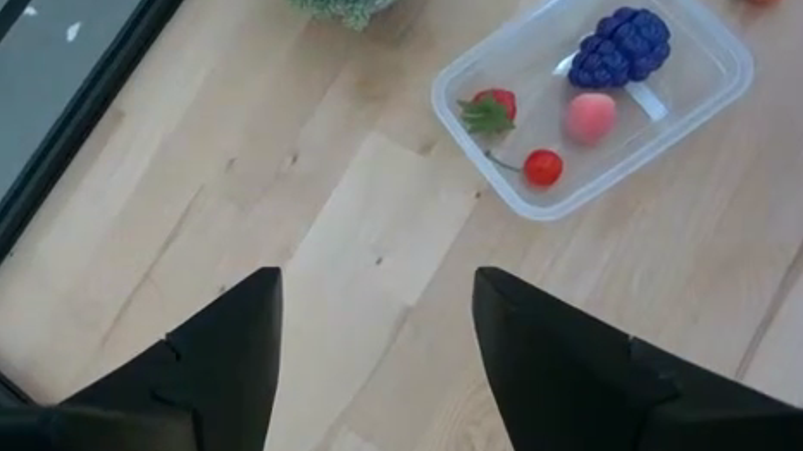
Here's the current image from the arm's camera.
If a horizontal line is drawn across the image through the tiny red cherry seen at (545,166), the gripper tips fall below it.
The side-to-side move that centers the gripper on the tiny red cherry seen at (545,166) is 13 cm to the right.
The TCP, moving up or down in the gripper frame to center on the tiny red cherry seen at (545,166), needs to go 5 cm down.
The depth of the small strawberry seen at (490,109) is 38 cm.
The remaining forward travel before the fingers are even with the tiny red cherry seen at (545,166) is 26 cm.
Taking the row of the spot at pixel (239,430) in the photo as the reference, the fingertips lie above it.
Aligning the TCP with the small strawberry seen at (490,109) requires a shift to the right.
